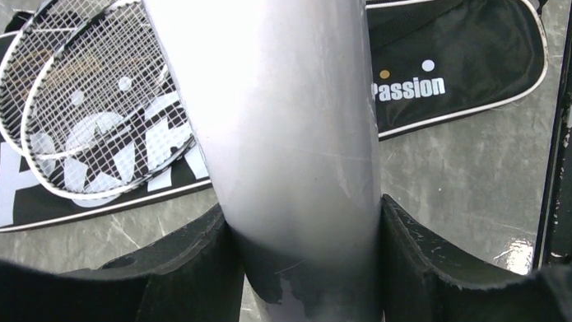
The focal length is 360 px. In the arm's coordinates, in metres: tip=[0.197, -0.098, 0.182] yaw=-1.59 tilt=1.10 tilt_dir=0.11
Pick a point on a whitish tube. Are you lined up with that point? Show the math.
Whitish tube: pixel (272, 123)
Spot straight below the gripper: (317, 200)
Error right in the image ~ 0.008 m (as if seen from straight overhead; perspective puts the point's pixel left of the landing spot)
Error up in the image ~ 0.013 m
Image right, in the arm's axes = (cos(yaw), sin(yaw)) = (cos(-1.59), sin(-1.59)) = (-0.019, -1.000)
Image up, in the arm's axes = (-sin(yaw), cos(yaw)) = (1.000, -0.019)
Move = error right * image right + error up * image up = 0.008 * (-0.019, -1.000) + 0.013 * (1.000, -0.019) = (0.013, -0.008) m
Goal = tip + move = (0.197, -0.098) + (0.013, -0.008) = (0.210, -0.106) m
Distance to move = sqrt(0.013**2 + (-0.008)**2) = 0.015 m
Lined up (within 0.02 m)? 0.015 < 0.02, so yes
